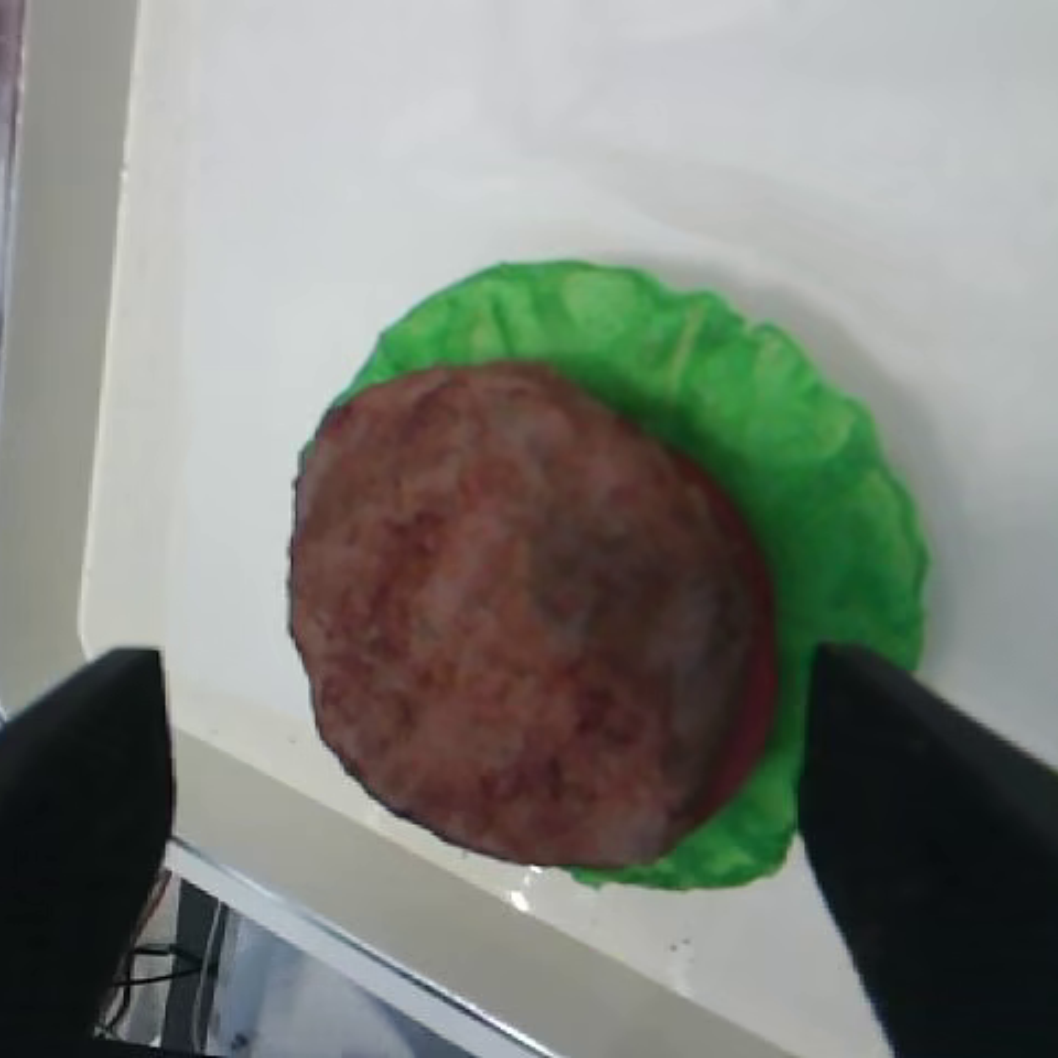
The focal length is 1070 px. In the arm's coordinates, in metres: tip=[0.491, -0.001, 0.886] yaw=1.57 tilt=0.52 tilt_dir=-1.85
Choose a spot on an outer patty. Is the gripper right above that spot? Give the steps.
Outer patty: at (523, 607)
Where the gripper would land: (624, 604)
Offset right in the image ≈ -0.015 m
Offset up in the image ≈ -0.002 m
Image right, in the arm's axes = (cos(yaw), sin(yaw)) = (cos(1.57), sin(1.57)) = (0.001, 1.000)
Image up, in the arm's axes = (-sin(yaw), cos(yaw)) = (-1.000, 0.001)
Move = offset right × image right + offset up × image up = -0.015 × (0.001, 1.000) + (-0.002) × (-1.000, 0.001) = (0.002, -0.015) m
New position = tip + move = (0.491, -0.001) + (0.002, -0.015) = (0.493, -0.016) m
Distance to move = √(0.002² + (-0.015)²) = 0.015 m
Lined up (within 0.02 m)? 0.015 < 0.02, so yes
